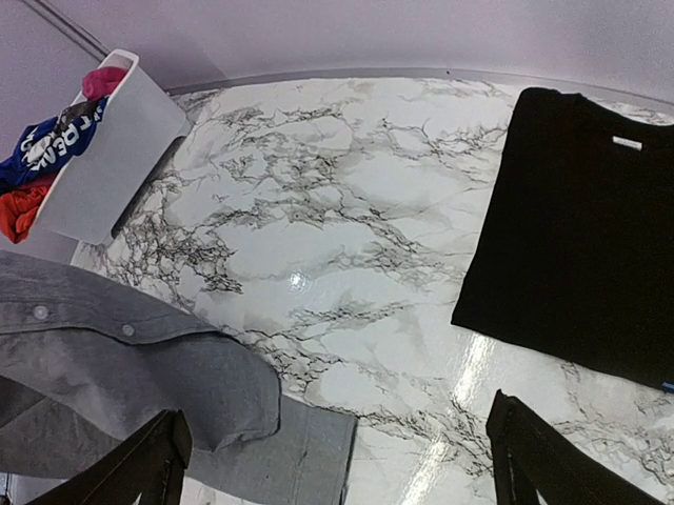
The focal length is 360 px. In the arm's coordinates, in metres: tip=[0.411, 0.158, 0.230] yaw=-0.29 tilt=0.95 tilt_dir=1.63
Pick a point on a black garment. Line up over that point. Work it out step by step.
Black garment: pixel (570, 281)
Spot straight below the gripper: (442, 407)
Error right in the picture: about 0.120 m
Error up in the picture: about 0.086 m
Picture right, in the arm's axes = (cos(yaw), sin(yaw)) = (cos(-0.29), sin(-0.29)) = (0.958, -0.286)
Picture up, in the arm's axes = (-sin(yaw), cos(yaw)) = (0.286, 0.958)
Move = error right * picture right + error up * picture up = 0.120 * (0.958, -0.286) + 0.086 * (0.286, 0.958) = (0.140, 0.048) m
Goal = tip + move = (0.411, 0.158) + (0.140, 0.048) = (0.551, 0.206) m
Distance to move = sqrt(0.140^2 + 0.048^2) = 0.148 m
Lined up before the move (within 0.02 m)? 0.148 >= 0.02, so no
